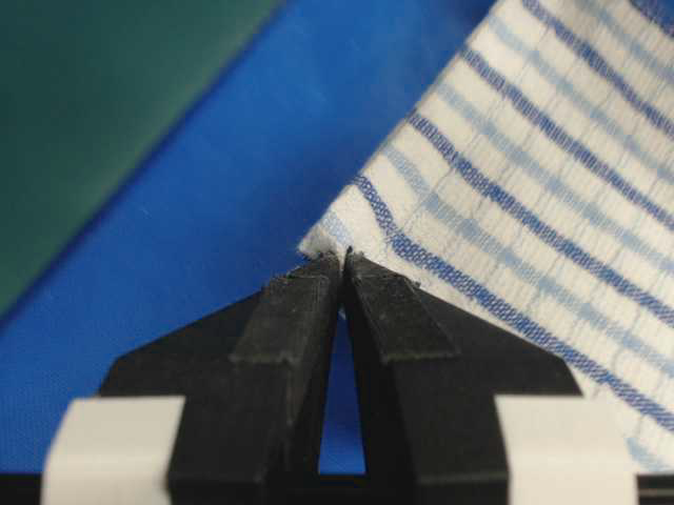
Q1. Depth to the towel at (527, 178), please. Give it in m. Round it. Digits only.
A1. 0.21

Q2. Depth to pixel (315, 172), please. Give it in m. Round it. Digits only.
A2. 0.22

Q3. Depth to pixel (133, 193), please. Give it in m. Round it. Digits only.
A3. 0.22

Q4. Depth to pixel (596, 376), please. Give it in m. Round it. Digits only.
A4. 0.20

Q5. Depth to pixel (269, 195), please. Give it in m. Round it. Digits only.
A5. 0.22

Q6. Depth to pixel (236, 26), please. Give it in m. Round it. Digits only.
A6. 0.25

